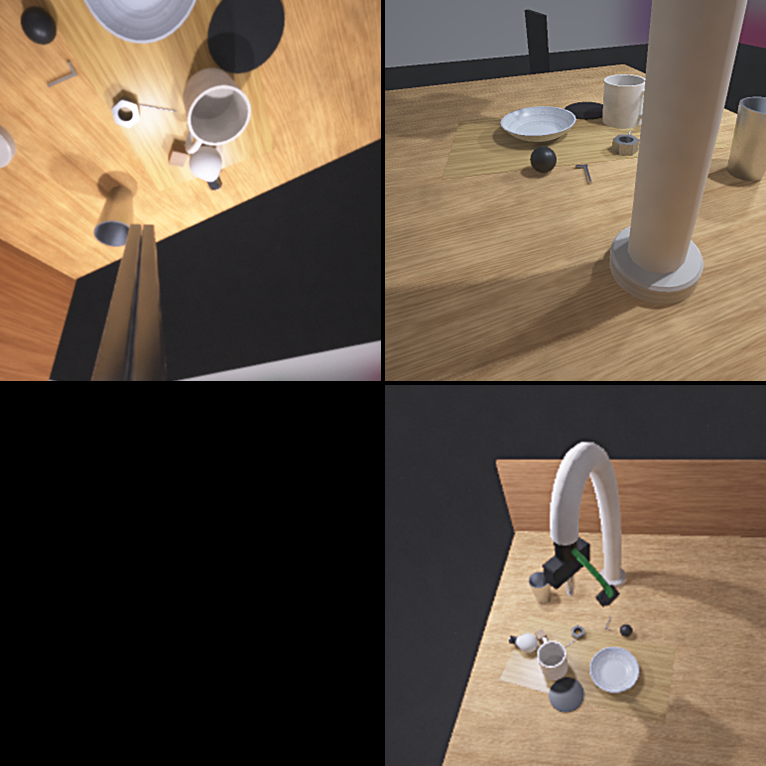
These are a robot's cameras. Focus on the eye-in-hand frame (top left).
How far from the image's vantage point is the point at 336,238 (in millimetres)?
1940

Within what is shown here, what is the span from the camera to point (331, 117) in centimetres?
42.8

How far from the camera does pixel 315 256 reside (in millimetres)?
2081

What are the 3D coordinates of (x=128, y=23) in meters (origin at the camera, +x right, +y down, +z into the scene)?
(-0.080, -0.208, 0.286)

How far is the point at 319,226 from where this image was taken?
6.004 feet

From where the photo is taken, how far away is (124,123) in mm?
362

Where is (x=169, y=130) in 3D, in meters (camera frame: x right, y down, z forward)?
(-0.040, -0.103, 0.402)

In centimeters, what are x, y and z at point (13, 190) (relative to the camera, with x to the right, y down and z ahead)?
(-36.2, 0.0, 44.3)

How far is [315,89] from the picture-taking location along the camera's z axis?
1.287 ft

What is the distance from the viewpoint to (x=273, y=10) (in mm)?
311

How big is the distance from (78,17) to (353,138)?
47.9cm

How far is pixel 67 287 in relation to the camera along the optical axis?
2.133 ft

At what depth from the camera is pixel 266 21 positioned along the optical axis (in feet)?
1.043
